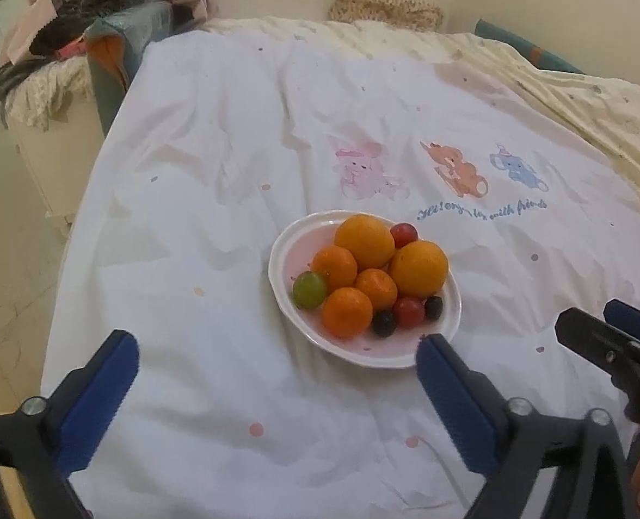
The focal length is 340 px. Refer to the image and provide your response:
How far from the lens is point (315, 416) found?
0.792 ft

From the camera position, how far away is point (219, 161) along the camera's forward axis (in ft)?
1.366

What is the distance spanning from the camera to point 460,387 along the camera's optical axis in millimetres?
78

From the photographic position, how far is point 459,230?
15.68 inches

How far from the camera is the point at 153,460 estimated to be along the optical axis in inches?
6.99

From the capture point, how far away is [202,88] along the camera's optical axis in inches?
20.72

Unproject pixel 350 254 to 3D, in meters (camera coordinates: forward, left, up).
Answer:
(0.321, -0.029, 0.005)

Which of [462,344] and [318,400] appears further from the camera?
[462,344]

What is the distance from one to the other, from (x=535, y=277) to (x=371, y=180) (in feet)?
0.870

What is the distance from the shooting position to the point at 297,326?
263 millimetres

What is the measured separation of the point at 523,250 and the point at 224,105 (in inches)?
20.55

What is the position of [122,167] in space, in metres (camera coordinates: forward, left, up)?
(0.358, 0.246, 0.115)

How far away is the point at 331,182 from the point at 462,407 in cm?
38.8

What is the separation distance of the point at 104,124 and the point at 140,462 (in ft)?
1.709

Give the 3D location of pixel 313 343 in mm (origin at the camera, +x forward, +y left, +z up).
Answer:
(255, 4, -65)

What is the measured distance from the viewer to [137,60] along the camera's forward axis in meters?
0.398

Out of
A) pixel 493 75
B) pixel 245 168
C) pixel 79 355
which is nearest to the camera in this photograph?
pixel 79 355

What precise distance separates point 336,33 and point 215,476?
121.2 centimetres

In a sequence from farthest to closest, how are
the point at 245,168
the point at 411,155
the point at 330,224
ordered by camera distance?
the point at 411,155
the point at 245,168
the point at 330,224

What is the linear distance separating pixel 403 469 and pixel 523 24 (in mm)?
1842

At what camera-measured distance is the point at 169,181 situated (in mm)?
366

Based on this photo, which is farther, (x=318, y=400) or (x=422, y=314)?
(x=422, y=314)

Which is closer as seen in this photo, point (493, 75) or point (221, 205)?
point (221, 205)
